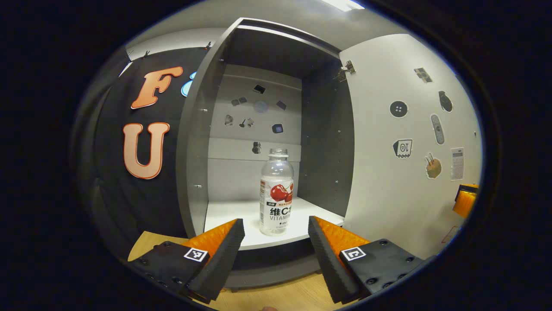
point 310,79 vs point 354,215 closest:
Point 354,215.
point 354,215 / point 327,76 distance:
49.9 centimetres.
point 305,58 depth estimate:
36.2 centimetres.
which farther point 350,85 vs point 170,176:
Point 170,176.
